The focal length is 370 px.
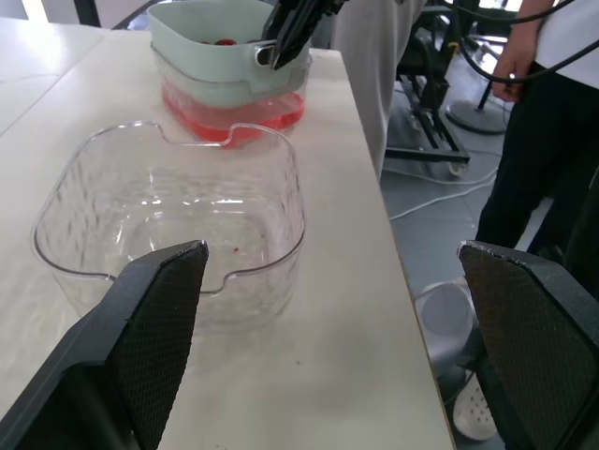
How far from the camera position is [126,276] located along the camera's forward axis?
72 millimetres

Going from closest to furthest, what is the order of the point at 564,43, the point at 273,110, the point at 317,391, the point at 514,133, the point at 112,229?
the point at 317,391 < the point at 112,229 < the point at 273,110 < the point at 564,43 < the point at 514,133

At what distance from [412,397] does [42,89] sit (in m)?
0.531

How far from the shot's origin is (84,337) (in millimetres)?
58

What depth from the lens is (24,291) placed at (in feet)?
0.801

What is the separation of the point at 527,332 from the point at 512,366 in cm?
1.0

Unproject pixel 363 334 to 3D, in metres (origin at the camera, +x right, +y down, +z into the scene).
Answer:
(0.044, 0.075, 0.251)

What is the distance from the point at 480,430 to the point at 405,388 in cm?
82.2

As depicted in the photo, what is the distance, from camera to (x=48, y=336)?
225 millimetres

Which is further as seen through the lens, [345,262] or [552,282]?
[345,262]

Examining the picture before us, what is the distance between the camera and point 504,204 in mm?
907

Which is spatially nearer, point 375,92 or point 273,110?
point 273,110

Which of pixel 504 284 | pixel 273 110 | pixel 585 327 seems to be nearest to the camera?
pixel 585 327

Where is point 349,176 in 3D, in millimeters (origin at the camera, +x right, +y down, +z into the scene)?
(52, -50, 384)

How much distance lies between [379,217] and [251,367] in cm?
18.4

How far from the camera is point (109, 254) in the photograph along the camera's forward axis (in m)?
0.274

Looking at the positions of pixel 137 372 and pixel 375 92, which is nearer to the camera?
pixel 137 372

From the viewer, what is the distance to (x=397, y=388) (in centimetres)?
22.6

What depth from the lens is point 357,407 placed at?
8.46 inches

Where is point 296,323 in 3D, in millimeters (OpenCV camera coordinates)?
(-2, 68, 251)

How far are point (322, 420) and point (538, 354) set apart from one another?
16.6 cm

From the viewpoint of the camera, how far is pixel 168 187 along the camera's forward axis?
0.333 metres

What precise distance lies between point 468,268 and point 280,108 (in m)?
0.350
